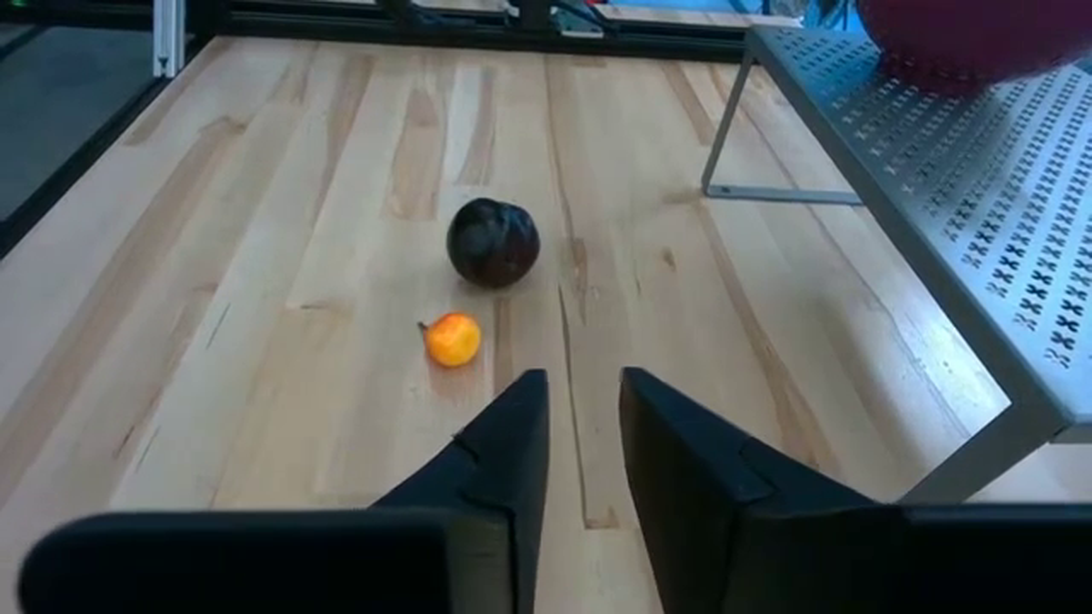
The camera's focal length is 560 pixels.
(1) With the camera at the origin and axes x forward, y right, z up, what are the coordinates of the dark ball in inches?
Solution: (13.4, -1.2, 1.8)
